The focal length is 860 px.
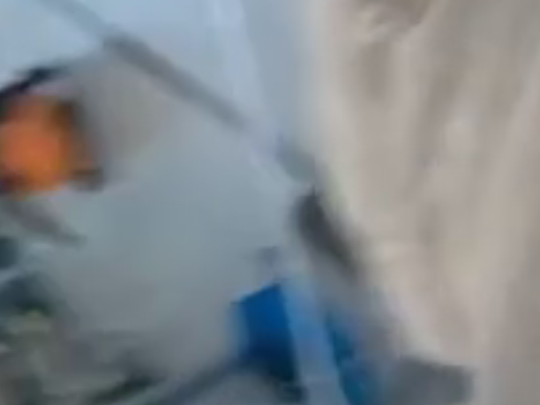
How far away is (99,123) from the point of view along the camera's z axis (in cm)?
367.9

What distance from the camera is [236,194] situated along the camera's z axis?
2.802 metres

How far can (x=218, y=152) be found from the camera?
108.47 inches

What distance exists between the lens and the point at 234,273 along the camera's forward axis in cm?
317.4

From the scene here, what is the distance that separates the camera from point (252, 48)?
222.8cm

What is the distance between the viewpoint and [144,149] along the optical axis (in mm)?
3354

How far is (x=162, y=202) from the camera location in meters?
3.473

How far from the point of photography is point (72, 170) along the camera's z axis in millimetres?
4000

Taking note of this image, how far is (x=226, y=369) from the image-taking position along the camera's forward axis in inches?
125.29
